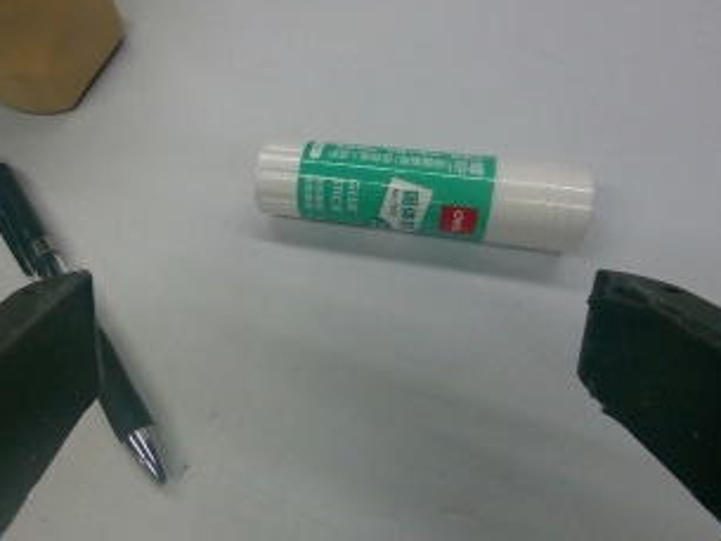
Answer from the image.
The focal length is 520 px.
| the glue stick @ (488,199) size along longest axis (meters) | 0.093 |
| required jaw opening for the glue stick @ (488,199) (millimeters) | 23 |
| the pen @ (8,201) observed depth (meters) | 0.192 |
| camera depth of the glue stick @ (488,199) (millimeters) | 140 |
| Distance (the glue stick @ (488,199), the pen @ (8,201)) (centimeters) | 16.8 |
